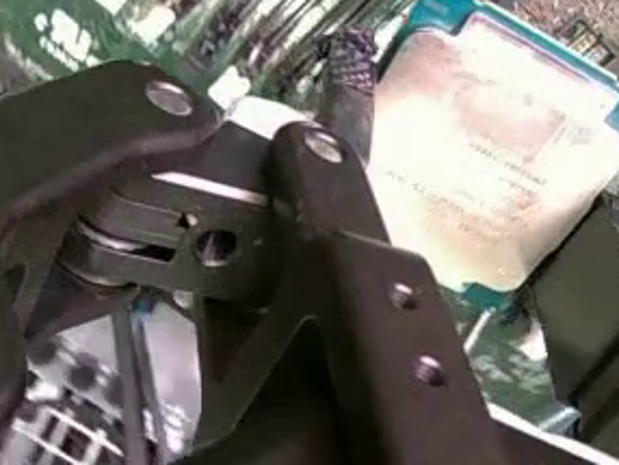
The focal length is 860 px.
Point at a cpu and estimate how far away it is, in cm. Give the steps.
Pixel: (522, 122)
Opposite edges: (376, 88), (584, 212)
Span in pixels = √((584 − 376)² + (212 − 88)²) = 242 px
Real span ≈ 4.2 cm
Distance from the camera = focal length × real span ÷ span in pixels = 860 × 4.2 ÷ 242 = 14.9 cm
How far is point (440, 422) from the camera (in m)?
0.073
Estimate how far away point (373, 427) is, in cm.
7.1
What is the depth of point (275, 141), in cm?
11.2
